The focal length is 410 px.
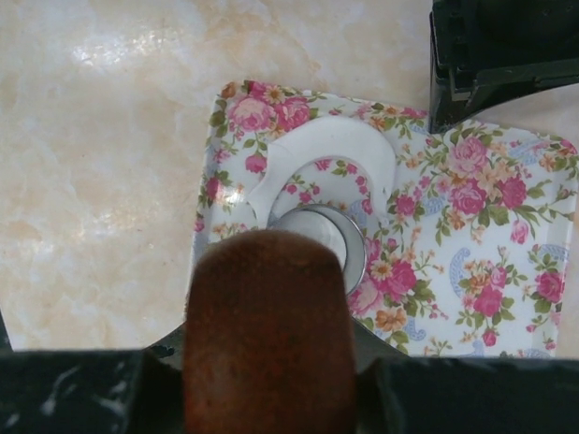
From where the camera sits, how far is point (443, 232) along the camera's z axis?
0.32 m

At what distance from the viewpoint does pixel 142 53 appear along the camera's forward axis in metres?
0.30

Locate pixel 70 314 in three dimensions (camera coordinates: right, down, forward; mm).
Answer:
(-159, 71, 292)

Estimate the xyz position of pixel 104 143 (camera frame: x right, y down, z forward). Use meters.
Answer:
(-0.135, -0.053, 0.293)

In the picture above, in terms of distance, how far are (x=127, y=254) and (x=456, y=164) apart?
0.870 ft

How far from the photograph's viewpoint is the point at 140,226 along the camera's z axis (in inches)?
11.71

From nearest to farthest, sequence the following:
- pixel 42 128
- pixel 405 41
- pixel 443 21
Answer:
1. pixel 443 21
2. pixel 42 128
3. pixel 405 41

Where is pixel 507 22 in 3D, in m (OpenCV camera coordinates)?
(0.112, -0.100, 0.206)

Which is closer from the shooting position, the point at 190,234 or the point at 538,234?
the point at 190,234

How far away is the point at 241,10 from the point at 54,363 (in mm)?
320

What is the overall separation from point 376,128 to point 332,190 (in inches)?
2.26

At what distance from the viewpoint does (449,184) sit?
325 millimetres

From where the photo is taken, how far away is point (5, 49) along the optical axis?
0.28 metres

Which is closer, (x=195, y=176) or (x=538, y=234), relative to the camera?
(x=195, y=176)

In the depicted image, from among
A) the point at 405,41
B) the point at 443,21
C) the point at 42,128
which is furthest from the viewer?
the point at 405,41

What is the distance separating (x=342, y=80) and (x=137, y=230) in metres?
0.19

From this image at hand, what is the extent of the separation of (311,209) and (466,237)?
13.0cm

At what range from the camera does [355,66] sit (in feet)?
1.04

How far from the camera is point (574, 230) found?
0.34 metres

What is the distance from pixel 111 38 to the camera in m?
0.29

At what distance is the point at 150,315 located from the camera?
29.9 cm

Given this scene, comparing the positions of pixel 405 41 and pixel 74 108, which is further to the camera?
pixel 405 41

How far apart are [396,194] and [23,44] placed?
11.62 inches
